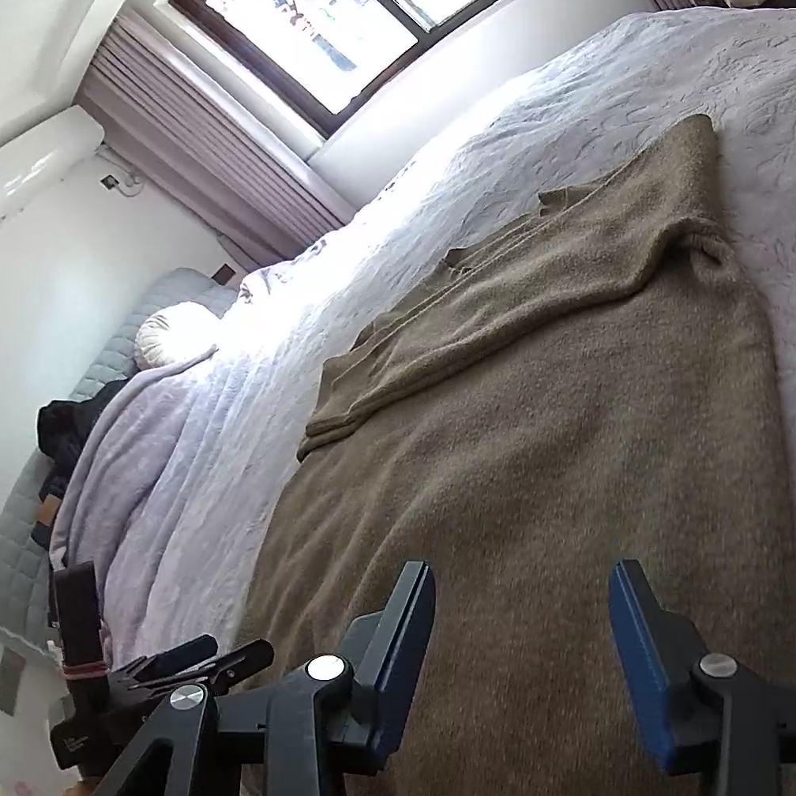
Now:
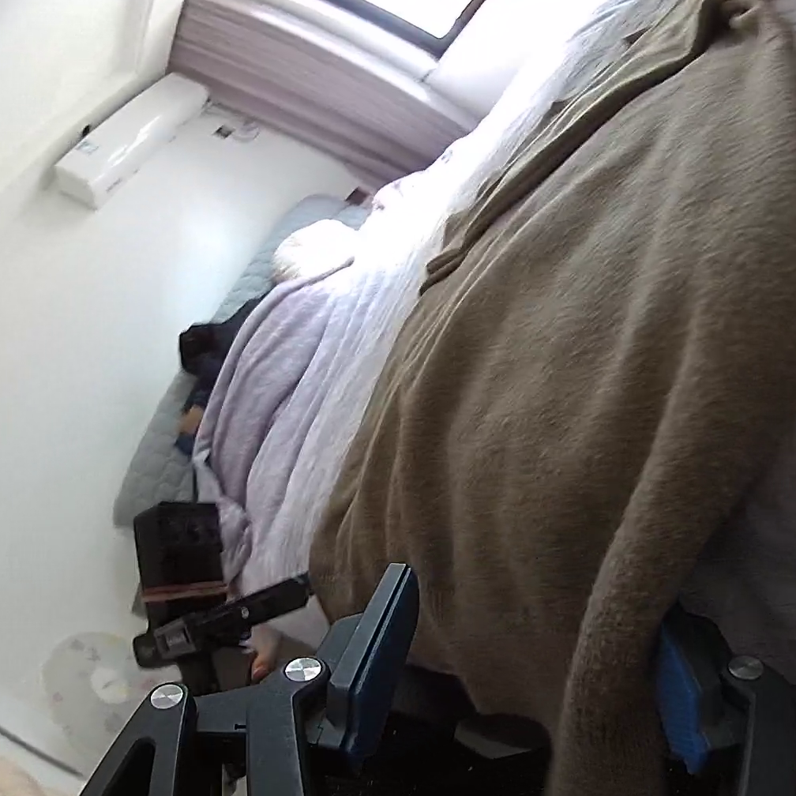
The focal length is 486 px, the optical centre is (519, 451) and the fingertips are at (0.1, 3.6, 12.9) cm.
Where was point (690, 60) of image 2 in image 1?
[635, 293]
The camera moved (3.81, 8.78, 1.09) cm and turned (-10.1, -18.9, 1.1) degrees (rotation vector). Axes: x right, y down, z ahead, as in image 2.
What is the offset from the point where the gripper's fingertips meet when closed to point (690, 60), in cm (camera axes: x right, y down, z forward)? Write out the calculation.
Match in image 1: (635, 293)
Lens distortion: too large to triangulate
Depth by eye ≈ 18.3 cm
Right of the camera ≈ 9.1 cm
Down from the camera ≈ -20.8 cm
From the fingertips = (right, down, depth) − fingertips = (9.1, -20.8, 18.3) − (0.1, 3.6, 12.9) = (9.0, -24.4, 5.4) cm
Would the fingertips close on that exact spot? no
